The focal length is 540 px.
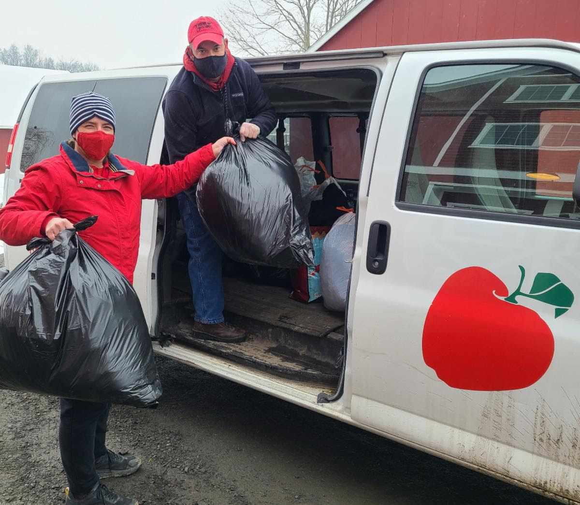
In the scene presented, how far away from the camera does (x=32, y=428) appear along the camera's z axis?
3.09m

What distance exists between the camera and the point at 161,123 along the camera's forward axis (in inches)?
121

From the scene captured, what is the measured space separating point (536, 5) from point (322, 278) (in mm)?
8274

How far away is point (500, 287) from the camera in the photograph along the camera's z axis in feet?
6.33

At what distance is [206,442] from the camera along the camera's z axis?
2982mm

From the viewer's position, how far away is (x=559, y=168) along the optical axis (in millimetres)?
1916

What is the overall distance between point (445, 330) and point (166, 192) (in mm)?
1504

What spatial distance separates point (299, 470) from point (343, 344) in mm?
678

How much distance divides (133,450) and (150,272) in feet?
3.16

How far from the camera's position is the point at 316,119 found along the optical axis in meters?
4.66

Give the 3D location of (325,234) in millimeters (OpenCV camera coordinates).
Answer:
(247, -129, 3789)

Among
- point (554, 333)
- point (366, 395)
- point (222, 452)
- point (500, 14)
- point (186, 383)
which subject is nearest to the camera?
point (554, 333)

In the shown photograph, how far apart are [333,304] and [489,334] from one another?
142 cm

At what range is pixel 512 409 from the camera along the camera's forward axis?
1931 millimetres

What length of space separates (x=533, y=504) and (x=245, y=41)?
20965mm

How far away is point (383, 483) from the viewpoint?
2670 millimetres

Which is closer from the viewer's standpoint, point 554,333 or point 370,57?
point 554,333

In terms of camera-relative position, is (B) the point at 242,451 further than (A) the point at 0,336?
Yes

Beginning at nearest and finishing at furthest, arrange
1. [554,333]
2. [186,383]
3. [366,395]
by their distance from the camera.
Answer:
[554,333] < [366,395] < [186,383]

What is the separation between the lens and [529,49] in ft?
6.53

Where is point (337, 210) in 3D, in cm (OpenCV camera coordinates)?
(35, -31, 400)

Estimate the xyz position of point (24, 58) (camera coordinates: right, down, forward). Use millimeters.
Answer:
(-21362, -15657, 43344)

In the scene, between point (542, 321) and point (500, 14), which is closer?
point (542, 321)
